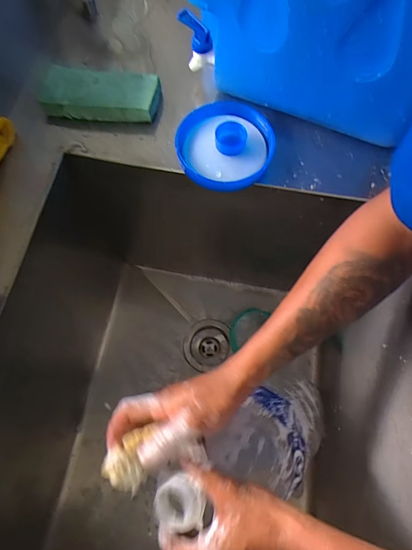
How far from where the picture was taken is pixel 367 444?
621 mm

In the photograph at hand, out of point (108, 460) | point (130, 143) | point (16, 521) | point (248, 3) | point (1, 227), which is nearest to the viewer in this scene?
point (108, 460)

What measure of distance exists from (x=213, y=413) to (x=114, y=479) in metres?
0.11

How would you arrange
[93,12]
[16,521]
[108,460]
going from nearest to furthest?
[108,460] < [93,12] < [16,521]

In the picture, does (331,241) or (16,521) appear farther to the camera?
(16,521)

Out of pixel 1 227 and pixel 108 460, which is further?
pixel 1 227

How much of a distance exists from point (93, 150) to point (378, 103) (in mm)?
352

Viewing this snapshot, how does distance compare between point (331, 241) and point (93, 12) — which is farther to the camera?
point (93, 12)

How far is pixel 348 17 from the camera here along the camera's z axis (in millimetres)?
334

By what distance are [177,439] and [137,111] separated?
395mm

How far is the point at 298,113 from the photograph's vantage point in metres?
0.46

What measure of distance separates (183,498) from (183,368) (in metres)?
0.41

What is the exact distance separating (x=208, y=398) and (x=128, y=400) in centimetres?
8.2

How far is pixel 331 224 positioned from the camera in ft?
1.67

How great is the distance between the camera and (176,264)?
792 mm

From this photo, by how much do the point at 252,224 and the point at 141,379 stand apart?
0.40 meters

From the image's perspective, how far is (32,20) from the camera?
0.52 metres

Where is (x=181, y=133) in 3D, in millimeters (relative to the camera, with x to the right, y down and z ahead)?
(-30, -177, 445)

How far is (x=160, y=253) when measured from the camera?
77.1cm

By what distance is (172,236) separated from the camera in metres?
0.73

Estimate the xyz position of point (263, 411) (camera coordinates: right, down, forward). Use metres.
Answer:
(0.067, 0.159, 0.416)

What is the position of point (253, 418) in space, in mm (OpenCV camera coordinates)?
(54, 161, 402)

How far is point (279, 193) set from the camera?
0.46 meters
